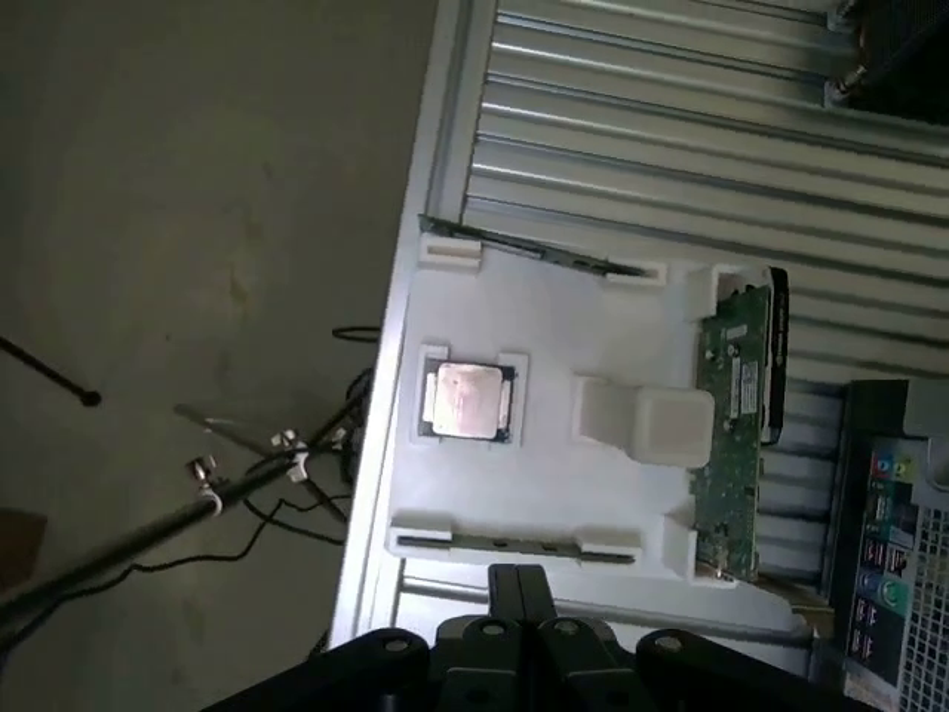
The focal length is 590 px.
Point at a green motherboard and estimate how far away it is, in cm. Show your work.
Location: (733, 340)
Endpoints: (721, 574), (735, 294)
Apparent size = sqrt((735 - 721)^2 + (574 - 294)^2) = 280 px
Physical size: about 14.6 cm
Depth = focal length * physical size / apparent size = 590 * 14.6 / 280 = 30.8 cm
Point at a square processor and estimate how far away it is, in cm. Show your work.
Location: (466, 399)
Endpoints: (422, 396), (511, 405)
Apparent size = sqrt((511 - 422)^2 + (405 - 396)^2) = 89 px
Physical size: about 5.1 cm
Depth = focal length * physical size / apparent size = 590 * 5.1 / 89 = 33.8 cm
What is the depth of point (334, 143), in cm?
123.2
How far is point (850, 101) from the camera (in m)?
0.364
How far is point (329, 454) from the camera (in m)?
1.150
